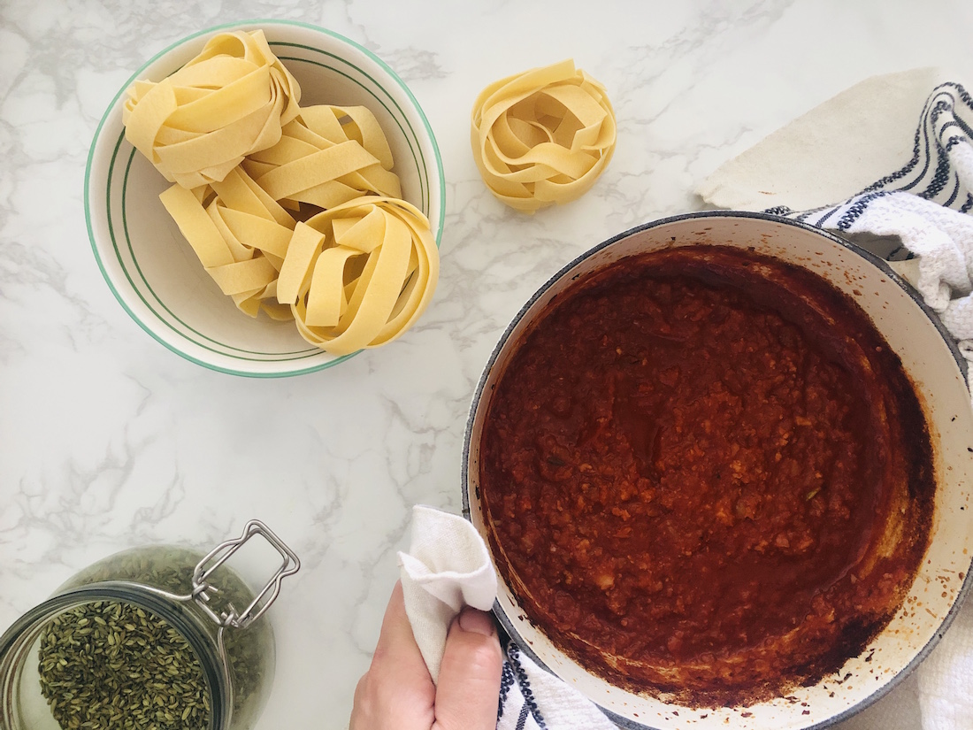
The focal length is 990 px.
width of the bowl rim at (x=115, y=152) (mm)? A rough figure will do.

Best guess: 161mm.

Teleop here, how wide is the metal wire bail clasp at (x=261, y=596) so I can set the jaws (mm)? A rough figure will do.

That'd be about 38mm.

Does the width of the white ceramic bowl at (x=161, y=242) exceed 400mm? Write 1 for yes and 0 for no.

0

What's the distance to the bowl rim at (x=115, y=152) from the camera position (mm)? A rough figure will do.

Somewhere near 432mm.

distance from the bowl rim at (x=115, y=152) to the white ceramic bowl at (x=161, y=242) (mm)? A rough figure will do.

Approximately 49mm.

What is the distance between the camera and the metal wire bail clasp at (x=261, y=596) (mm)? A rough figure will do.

448mm from the camera.

